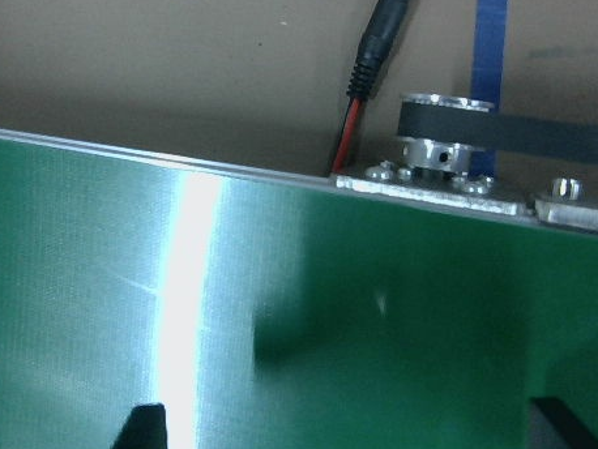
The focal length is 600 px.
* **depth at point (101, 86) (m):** 0.245
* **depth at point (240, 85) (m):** 0.230
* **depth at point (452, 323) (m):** 0.156
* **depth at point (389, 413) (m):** 0.165
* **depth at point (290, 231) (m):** 0.163
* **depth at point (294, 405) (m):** 0.172
